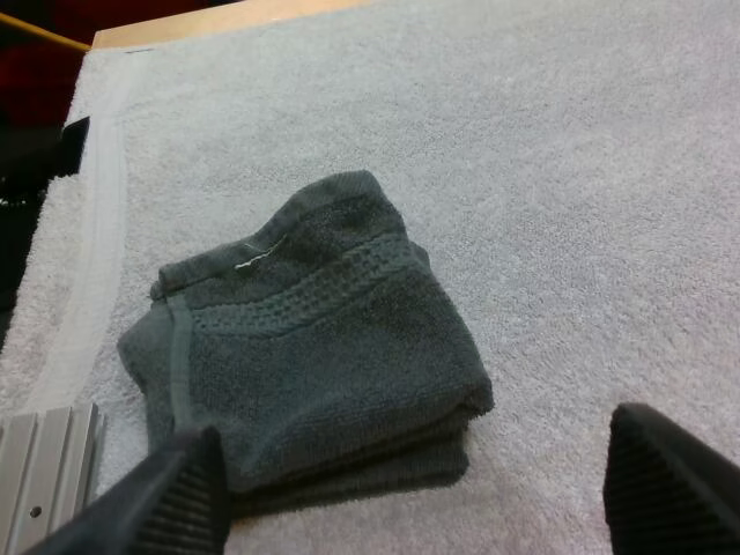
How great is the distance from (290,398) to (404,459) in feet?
0.19

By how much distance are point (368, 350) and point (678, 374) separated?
0.16m

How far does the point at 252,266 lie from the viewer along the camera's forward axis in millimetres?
375

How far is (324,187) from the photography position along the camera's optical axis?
369 millimetres

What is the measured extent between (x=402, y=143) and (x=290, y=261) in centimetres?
17.9

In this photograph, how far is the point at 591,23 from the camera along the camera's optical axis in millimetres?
566

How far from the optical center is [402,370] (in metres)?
0.31

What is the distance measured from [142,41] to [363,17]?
20.7 cm

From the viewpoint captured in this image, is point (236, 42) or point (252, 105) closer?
point (252, 105)

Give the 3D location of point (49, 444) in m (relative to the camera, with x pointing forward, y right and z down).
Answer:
(0.366, -0.173, 0.080)

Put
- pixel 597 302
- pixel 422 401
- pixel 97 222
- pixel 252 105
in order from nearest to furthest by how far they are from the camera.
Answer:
pixel 422 401 → pixel 597 302 → pixel 97 222 → pixel 252 105

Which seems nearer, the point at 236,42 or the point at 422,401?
the point at 422,401

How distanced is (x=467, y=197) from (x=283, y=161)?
142mm

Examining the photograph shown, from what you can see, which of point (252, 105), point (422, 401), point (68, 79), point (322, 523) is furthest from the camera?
point (68, 79)

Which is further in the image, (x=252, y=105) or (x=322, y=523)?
(x=252, y=105)

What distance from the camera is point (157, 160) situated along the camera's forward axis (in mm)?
536

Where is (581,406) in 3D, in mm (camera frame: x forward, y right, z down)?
(352, 98, 58)

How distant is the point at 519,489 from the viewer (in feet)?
1.08

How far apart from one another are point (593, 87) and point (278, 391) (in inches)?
13.37

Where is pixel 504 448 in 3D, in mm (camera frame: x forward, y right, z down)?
(344, 59, 77)

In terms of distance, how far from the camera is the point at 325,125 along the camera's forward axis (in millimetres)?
533

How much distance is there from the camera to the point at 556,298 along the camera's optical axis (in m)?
0.40

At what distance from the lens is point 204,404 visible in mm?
303
